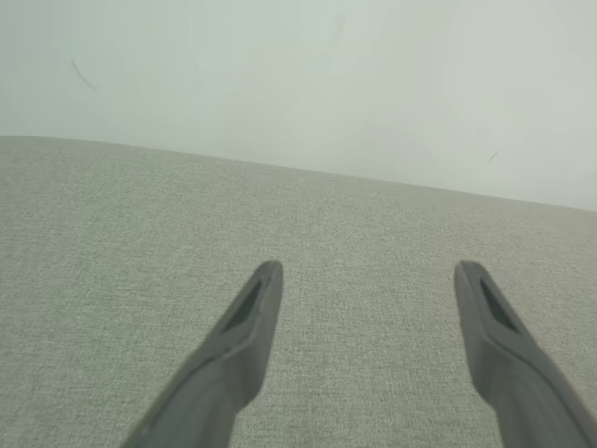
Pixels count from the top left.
**Question:** which one closer to camera, point <433, 385> or point <585, 113>?
**Answer:** point <433, 385>

**Question:** what's the real distance point <18, 319> to point <354, 185>
No need to be exact. Write numbers in words.
**Answer:** twenty-nine centimetres

**Question:** Would point <269, 49> be farther from the viewpoint than point <354, 185>? Reply YES or NO.
**Answer:** YES

